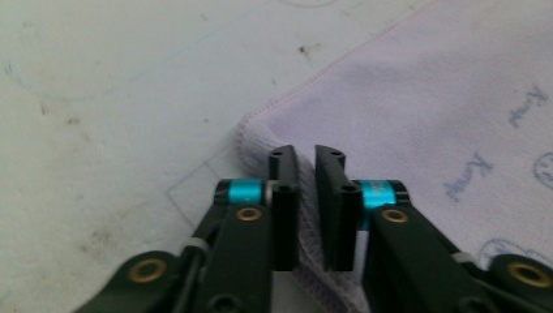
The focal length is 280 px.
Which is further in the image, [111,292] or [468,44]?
[468,44]

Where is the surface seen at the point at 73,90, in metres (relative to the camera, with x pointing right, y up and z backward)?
(-0.093, 0.030, -0.129)

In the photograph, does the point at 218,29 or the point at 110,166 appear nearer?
the point at 110,166

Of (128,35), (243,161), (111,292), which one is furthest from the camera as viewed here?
(128,35)

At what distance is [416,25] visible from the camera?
0.170m

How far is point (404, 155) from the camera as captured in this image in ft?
0.390

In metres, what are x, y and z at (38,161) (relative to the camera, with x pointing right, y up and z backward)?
(-0.096, -0.002, -0.114)

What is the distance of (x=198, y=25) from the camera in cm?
15.1

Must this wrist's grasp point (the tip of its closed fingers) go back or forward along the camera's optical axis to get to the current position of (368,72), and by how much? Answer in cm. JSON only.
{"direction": "forward", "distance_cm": 3.0}

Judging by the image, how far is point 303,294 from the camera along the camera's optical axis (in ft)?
0.279

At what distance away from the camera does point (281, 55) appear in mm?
148

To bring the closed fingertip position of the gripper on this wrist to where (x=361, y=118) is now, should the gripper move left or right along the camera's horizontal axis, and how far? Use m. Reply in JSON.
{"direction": "right", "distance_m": 0.029}

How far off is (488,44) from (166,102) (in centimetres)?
18.9

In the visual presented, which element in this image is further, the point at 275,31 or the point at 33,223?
the point at 275,31

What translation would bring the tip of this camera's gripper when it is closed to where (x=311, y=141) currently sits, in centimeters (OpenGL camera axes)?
(0.5, 1.4, -0.4)

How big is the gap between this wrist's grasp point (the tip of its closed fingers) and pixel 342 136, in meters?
0.026

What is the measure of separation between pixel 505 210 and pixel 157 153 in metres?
0.142

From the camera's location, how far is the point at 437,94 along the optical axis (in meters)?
0.144

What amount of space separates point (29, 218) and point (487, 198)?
17.7 cm

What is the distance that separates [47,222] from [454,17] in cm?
23.8

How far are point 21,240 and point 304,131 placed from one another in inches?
4.44

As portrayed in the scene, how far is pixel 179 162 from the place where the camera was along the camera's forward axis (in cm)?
11.9

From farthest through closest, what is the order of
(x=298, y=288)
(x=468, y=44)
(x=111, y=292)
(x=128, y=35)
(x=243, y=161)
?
1. (x=468, y=44)
2. (x=128, y=35)
3. (x=243, y=161)
4. (x=298, y=288)
5. (x=111, y=292)

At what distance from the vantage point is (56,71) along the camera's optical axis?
5.21 inches

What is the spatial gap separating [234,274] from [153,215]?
2.70 inches

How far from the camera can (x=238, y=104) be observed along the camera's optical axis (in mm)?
133

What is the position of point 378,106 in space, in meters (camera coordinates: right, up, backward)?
(0.048, 0.024, -0.133)
